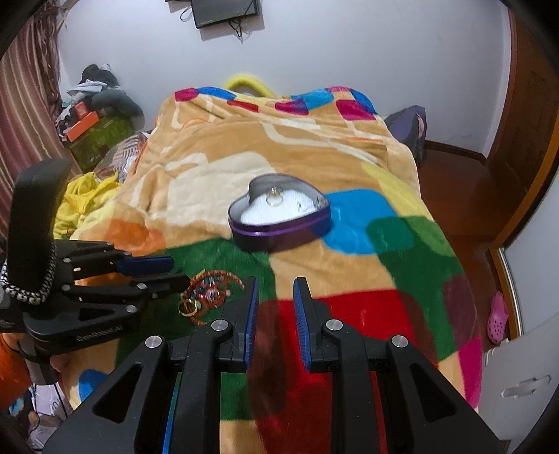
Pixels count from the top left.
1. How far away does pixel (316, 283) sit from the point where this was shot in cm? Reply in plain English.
Its depth is about 17.3 centimeters.
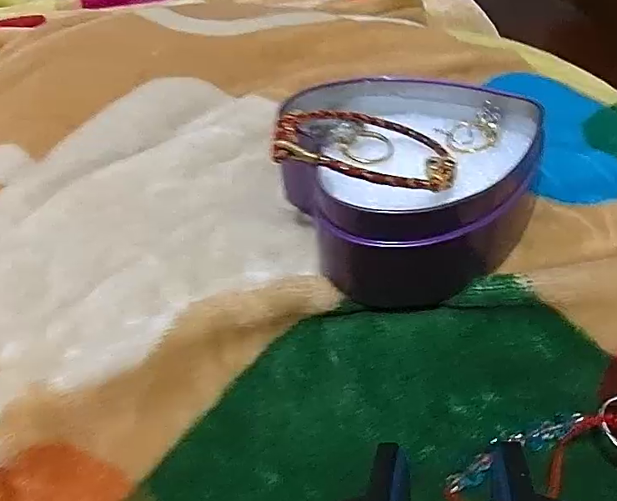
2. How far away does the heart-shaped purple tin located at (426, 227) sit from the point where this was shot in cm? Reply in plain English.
Its depth is about 13.6 centimeters.
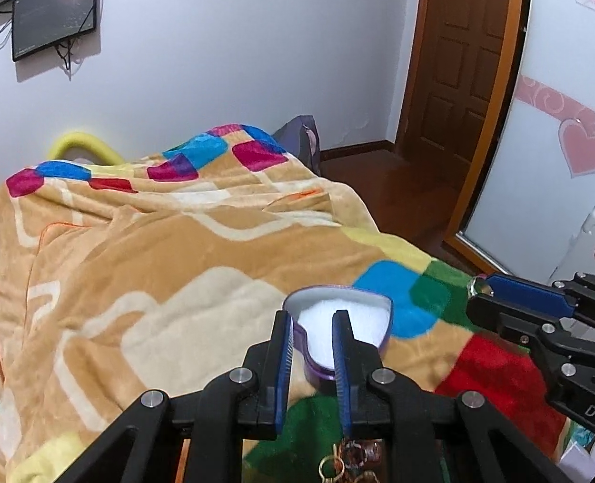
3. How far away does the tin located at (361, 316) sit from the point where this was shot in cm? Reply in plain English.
Its depth is about 26.0 centimeters.
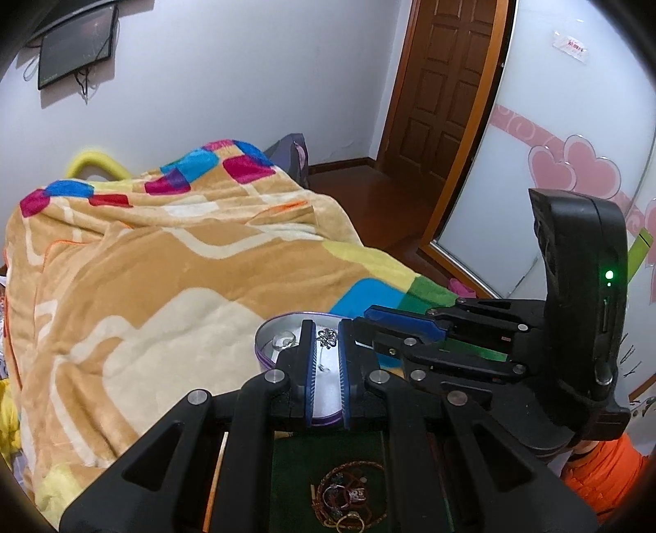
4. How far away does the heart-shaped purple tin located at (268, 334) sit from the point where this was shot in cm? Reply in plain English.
Its depth is about 19.7 centimeters.
